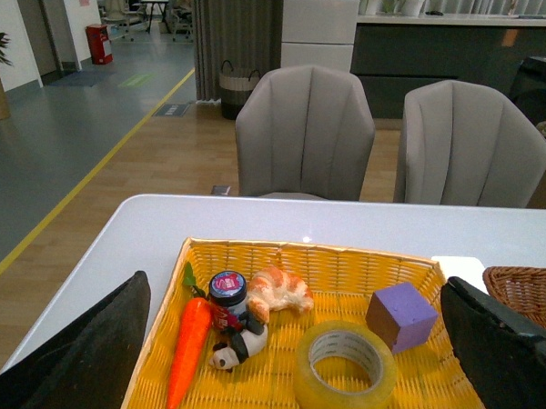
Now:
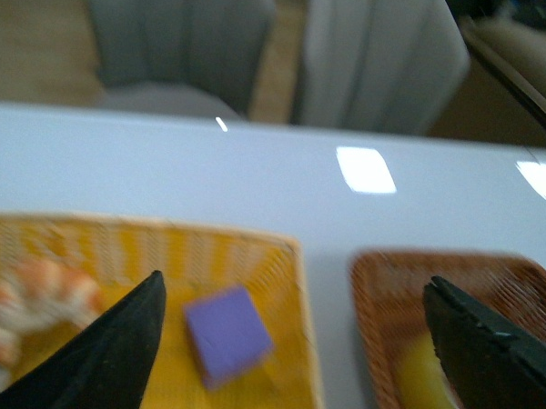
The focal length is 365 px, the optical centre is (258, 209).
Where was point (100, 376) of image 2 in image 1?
on the gripper
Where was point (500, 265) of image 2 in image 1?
out of view
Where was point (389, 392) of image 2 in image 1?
hidden
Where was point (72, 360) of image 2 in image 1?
on the gripper
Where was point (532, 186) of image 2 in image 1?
out of view
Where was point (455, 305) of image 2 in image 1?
on the gripper
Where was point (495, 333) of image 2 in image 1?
on the gripper
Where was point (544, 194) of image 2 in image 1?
out of view
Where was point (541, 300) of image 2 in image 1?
out of view
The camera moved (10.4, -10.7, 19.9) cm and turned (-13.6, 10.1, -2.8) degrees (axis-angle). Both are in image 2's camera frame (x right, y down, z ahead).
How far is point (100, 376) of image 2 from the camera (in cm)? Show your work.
Same point in image 1: it moves with the camera, so can't triangulate
Estimated depth ≈ 6.7 cm
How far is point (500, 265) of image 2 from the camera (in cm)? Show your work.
Same point in image 1: out of view, so can't triangulate
Estimated depth ≈ 40.3 cm
